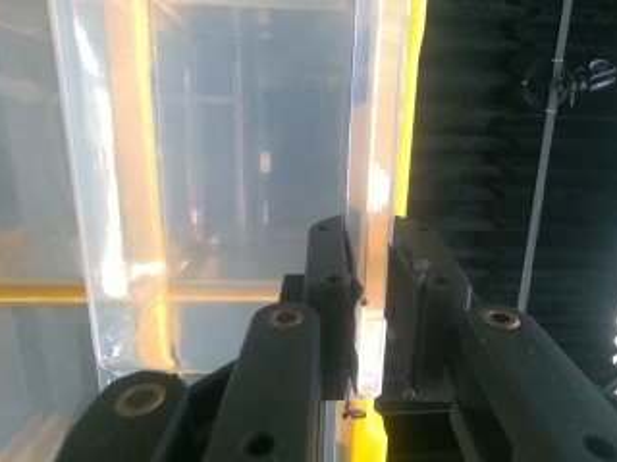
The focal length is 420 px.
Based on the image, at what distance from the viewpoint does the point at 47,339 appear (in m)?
0.191

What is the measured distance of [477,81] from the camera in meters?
1.798

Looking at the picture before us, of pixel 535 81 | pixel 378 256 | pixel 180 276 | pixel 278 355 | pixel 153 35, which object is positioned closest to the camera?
pixel 278 355

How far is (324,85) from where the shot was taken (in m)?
0.170

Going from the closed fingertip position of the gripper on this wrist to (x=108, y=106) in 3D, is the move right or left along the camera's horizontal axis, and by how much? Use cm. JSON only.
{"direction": "left", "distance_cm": 8.6}

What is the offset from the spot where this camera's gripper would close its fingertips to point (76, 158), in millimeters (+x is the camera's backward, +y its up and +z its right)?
(-34, 31, -93)

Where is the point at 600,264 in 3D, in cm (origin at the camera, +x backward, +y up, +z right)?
(-210.0, -17.6, 151.9)

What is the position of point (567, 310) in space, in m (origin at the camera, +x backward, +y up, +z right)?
(-2.118, -0.418, 1.354)

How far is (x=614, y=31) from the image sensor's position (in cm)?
185.6

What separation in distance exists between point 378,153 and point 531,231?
7.143 feet

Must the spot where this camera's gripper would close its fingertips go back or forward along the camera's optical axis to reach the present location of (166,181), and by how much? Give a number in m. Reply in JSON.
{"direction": "forward", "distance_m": 0.055}

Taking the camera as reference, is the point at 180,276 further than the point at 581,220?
No

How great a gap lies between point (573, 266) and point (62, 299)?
240.1cm

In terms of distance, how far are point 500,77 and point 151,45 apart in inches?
78.26

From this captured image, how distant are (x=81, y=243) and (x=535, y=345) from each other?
6.24 inches

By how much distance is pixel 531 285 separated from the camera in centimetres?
207.0

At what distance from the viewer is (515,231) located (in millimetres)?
1988

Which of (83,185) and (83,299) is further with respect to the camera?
(83,299)

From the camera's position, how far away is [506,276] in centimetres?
203.4

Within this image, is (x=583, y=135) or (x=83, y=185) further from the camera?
(x=583, y=135)

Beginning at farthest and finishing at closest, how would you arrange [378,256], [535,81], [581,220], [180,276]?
[581,220]
[535,81]
[180,276]
[378,256]

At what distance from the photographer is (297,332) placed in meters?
0.069

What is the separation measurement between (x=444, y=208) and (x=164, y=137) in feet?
6.157

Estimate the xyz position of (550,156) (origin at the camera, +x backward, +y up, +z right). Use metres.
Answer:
(-1.937, 0.354, 1.153)

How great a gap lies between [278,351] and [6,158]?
162mm

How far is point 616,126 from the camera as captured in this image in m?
1.953

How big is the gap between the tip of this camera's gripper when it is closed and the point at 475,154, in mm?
1940
